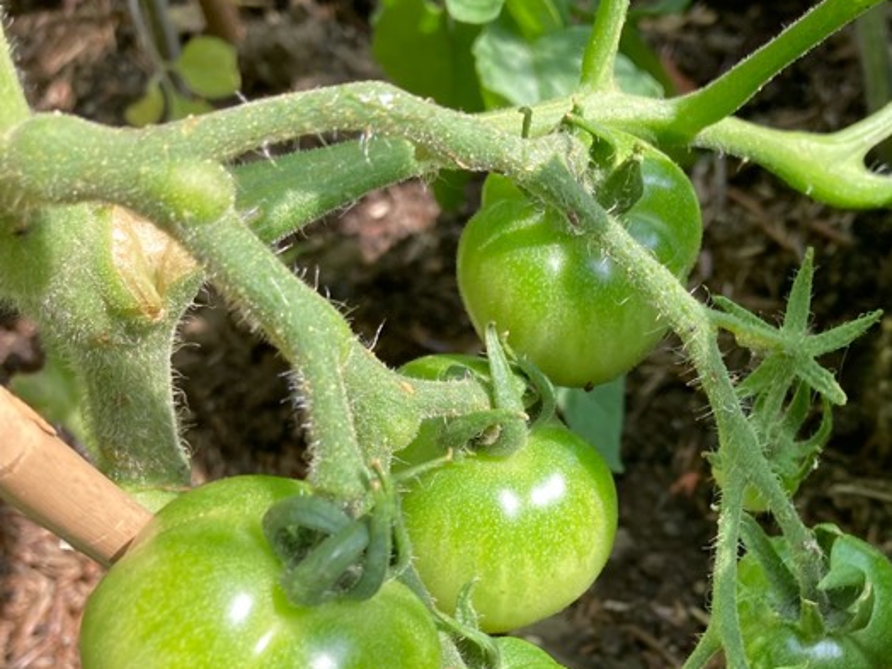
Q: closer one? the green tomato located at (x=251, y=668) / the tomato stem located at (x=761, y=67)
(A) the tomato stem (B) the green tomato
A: B
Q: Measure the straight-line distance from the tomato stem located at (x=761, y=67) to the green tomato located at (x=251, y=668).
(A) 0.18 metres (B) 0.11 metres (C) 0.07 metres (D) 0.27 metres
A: A
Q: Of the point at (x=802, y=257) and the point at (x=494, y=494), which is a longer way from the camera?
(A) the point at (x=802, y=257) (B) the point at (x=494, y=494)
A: A
